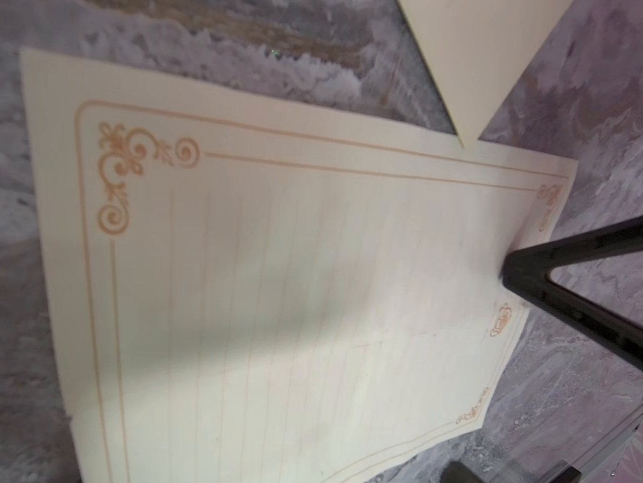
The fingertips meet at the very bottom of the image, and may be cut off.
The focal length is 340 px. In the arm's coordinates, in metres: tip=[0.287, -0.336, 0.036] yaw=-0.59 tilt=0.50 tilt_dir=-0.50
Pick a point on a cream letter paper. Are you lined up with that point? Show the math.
Cream letter paper: at (286, 319)
Where the gripper would land: (246, 422)
Offset right in the picture ≈ 0.015 m
Offset up in the picture ≈ 0.033 m
Picture right, in the arm's axes = (cos(yaw), sin(yaw)) = (cos(-0.59), sin(-0.59)) = (0.831, -0.556)
Picture up, in the arm's axes = (-sin(yaw), cos(yaw)) = (0.556, 0.831)
Move = offset right * picture right + offset up * picture up = 0.015 * (0.831, -0.556) + 0.033 * (0.556, 0.831) = (0.031, 0.019) m
Target = tip + move = (0.287, -0.336) + (0.031, 0.019) = (0.318, -0.317) m
Distance to move = sqrt(0.031^2 + 0.019^2) = 0.036 m
Lined up (within 0.02 m)? 0.036 >= 0.02, so no
